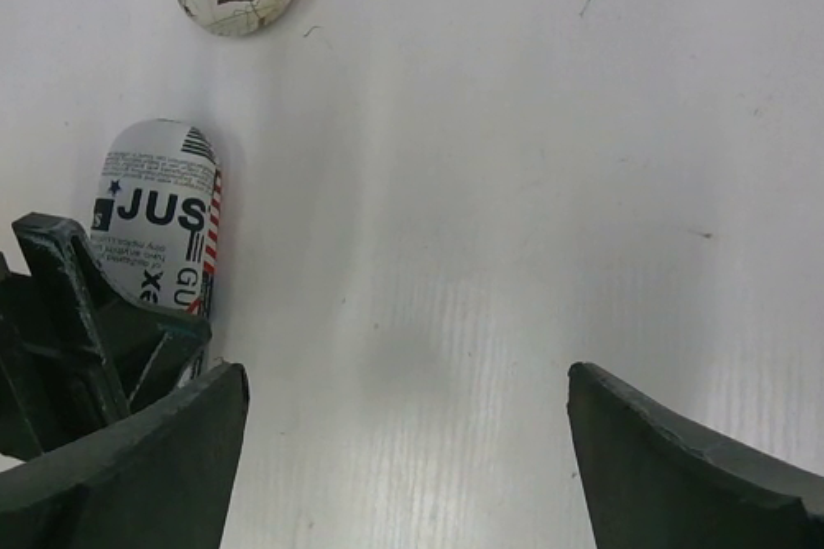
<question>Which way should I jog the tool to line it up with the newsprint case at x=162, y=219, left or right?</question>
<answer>left</answer>
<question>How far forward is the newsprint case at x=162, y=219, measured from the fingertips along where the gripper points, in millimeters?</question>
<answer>about 142 millimeters</answer>
